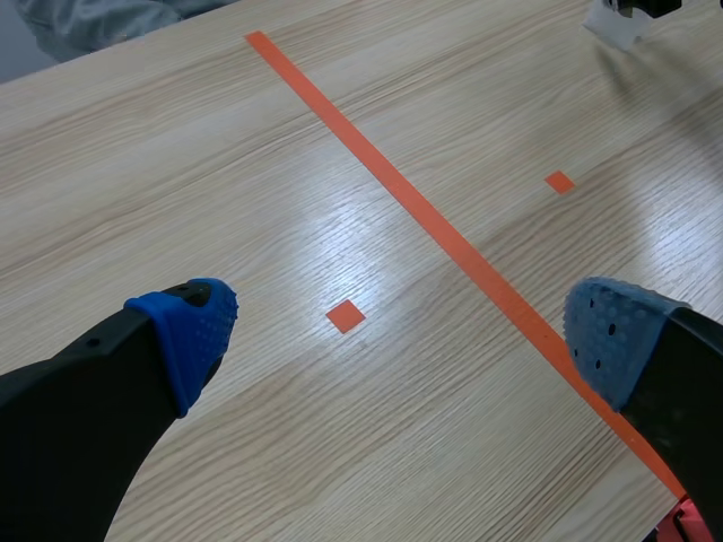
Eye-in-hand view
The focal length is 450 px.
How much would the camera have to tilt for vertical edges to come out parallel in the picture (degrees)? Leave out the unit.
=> 62
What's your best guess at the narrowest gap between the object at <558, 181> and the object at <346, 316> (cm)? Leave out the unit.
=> 19.2
